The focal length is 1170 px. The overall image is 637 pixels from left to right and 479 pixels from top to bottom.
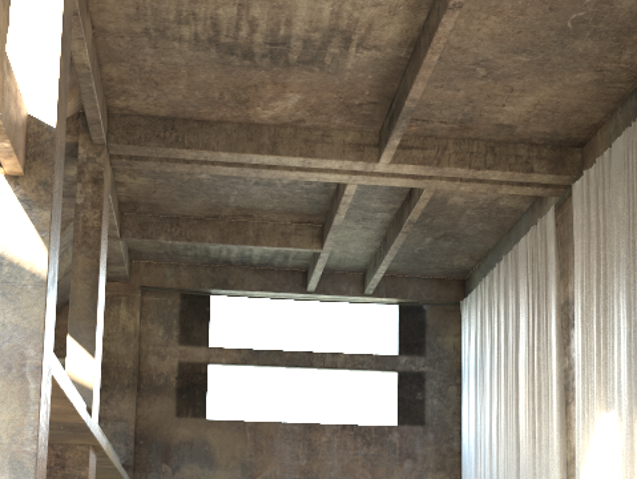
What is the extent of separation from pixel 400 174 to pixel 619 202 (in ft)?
14.0

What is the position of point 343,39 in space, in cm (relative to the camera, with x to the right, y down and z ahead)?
(37, -280, 1711)

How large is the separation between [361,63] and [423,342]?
12655 millimetres

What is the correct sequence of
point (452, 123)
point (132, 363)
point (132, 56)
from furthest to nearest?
point (132, 363) > point (452, 123) > point (132, 56)

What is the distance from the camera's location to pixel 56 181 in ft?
40.0

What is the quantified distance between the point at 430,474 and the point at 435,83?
12.8 m

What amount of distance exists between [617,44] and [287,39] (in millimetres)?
4680

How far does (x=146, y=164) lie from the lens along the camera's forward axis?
67.7 ft

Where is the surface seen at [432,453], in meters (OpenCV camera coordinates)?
(2.82, 5.26, 28.43)

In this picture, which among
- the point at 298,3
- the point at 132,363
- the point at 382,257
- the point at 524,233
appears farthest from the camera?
the point at 132,363

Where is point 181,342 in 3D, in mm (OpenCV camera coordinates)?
(-3331, 2517, 28572)

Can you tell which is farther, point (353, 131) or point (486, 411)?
point (486, 411)

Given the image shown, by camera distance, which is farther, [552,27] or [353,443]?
[353,443]

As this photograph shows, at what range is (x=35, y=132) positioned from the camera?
12086 millimetres

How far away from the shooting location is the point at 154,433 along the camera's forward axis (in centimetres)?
2788

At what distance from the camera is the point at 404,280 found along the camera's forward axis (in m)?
29.3

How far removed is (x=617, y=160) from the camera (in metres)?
18.4

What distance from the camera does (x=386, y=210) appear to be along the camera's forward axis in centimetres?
2442

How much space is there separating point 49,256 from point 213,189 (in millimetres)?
11771

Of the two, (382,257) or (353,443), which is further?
(353,443)

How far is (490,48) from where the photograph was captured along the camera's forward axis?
17208 millimetres

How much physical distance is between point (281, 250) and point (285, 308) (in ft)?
101

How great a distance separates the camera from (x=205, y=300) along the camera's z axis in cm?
2894
